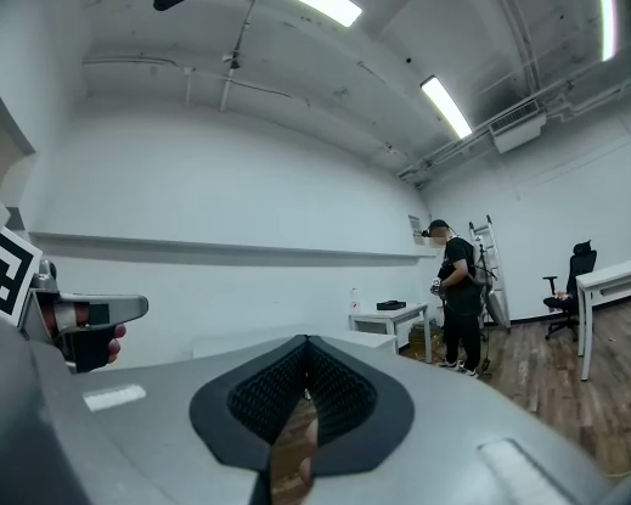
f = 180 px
Operator: For this image, is the camera closer to the spot at pixel (411, 190) or not, when compared with the spot at pixel (207, 291)?
Robot: nope
Operator: The spot at pixel (455, 111): less than 300 cm from camera?
Robot: yep
Operator: Which has the lower depth value, the spot at pixel (298, 83) or the spot at pixel (452, 218)?
Robot: the spot at pixel (298, 83)
Operator: Please verify whether the lens is less than 100 cm from the spot at pixel (198, 264).
Robot: nope
Operator: Distance of the spot at pixel (241, 87) from camera < 100 cm?
Robot: nope
Operator: If I drew a straight line from the spot at pixel (452, 218) to the spot at pixel (298, 83), how long would it be? (in centimetres)
Robot: about 334 cm
